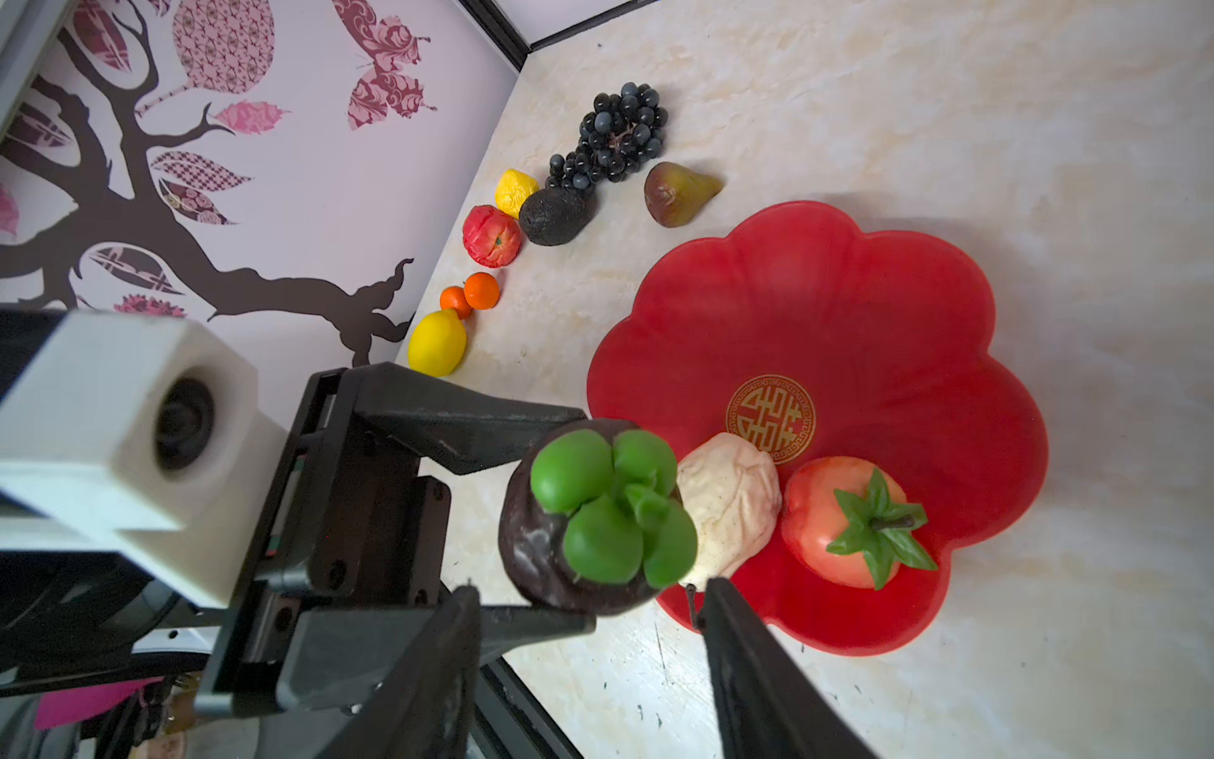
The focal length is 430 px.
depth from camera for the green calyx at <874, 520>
19.9 centimeters.
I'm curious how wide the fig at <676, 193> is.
5.4 centimeters.
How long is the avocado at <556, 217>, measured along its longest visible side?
8.0 centimeters.
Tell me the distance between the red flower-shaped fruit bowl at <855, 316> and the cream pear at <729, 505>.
14.2 centimeters.
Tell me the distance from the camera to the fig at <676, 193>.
36.7 centimeters.
